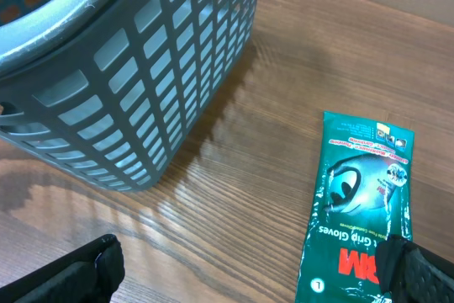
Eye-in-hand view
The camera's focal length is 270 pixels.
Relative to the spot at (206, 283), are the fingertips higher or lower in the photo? higher
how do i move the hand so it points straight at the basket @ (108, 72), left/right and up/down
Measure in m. left: 0.088 metres / up: 0.043 metres
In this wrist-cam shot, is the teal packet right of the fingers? yes
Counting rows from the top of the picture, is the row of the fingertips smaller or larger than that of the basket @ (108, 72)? larger
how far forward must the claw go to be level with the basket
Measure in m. roughly 0.098 metres
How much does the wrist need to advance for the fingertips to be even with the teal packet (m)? roughly 0.214 metres
